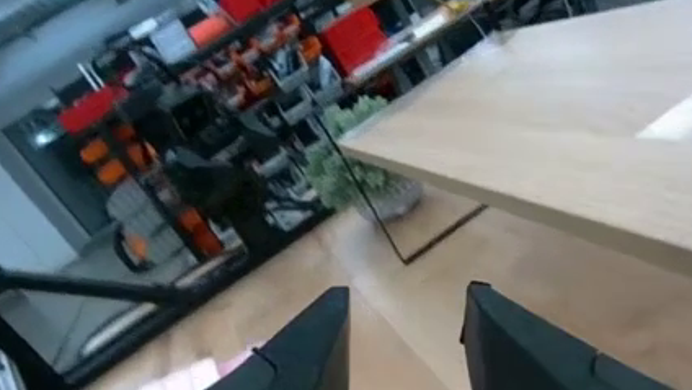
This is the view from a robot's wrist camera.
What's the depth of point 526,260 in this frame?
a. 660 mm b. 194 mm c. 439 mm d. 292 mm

c. 439 mm

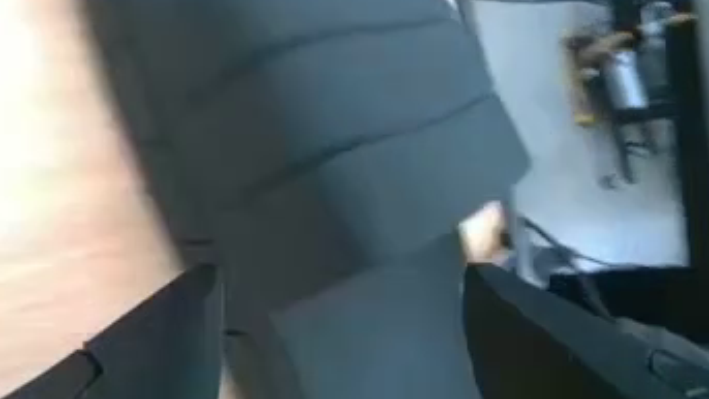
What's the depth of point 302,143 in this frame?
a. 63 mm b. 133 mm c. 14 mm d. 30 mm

b. 133 mm

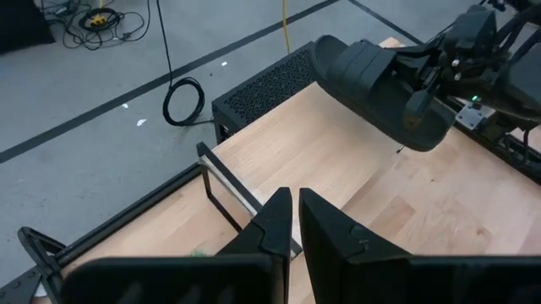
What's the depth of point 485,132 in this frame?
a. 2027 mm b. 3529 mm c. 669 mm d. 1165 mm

c. 669 mm

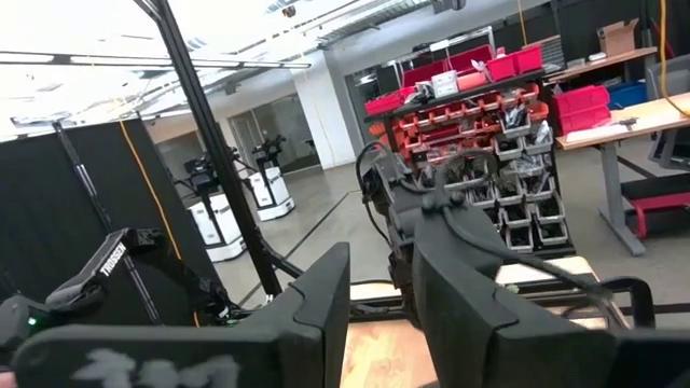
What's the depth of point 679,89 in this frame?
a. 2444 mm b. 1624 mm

a. 2444 mm

